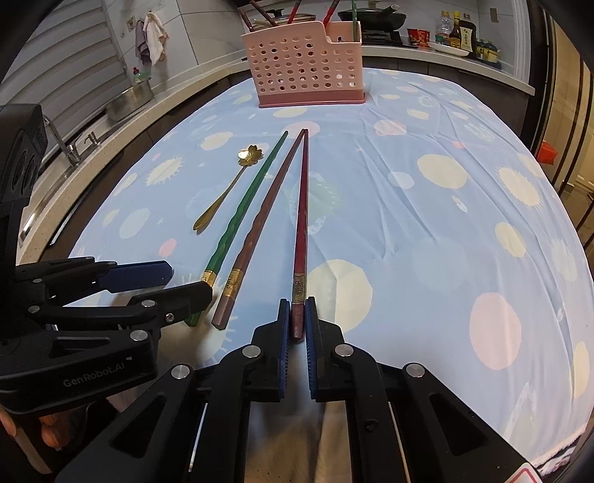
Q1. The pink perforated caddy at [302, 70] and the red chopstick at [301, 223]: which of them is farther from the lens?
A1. pink perforated caddy

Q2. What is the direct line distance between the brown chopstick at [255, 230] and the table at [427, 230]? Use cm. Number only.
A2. 12.6

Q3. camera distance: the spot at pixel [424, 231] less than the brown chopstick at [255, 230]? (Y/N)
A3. Y

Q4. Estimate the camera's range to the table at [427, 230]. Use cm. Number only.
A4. 14.4

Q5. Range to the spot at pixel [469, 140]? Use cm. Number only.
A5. 20.8

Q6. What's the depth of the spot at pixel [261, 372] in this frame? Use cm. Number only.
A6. 7.2

